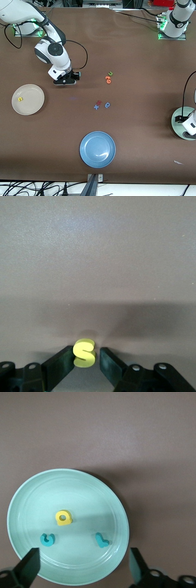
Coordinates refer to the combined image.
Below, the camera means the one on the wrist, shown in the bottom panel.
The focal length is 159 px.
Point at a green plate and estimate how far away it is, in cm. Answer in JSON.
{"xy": [25, 496], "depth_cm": 25.6}
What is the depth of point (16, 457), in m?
0.262
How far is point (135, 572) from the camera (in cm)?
12.7
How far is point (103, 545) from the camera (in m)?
0.262
